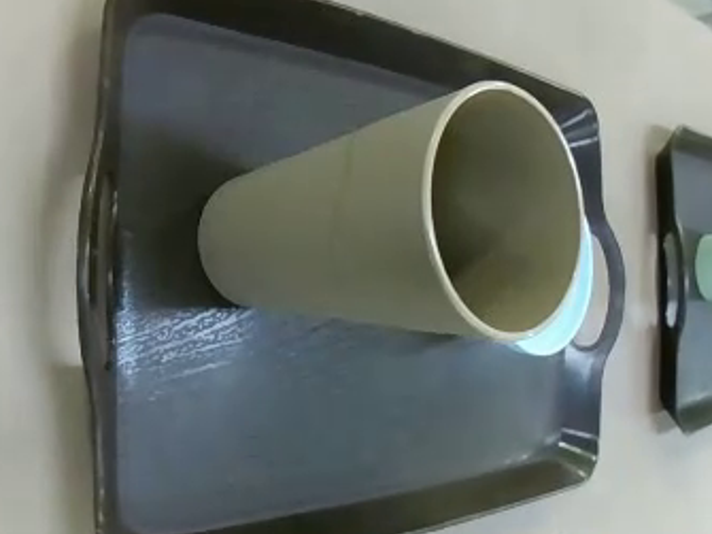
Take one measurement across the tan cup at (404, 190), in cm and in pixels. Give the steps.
Physical span ~ 7.7 cm
Edges: (383, 326), (418, 106)
Span in pixels = sqrt((418 - 383)**2 + (326 - 106)**2) = 223 px
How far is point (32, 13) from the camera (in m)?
0.308
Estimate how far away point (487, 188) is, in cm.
29.7
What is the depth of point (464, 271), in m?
0.311
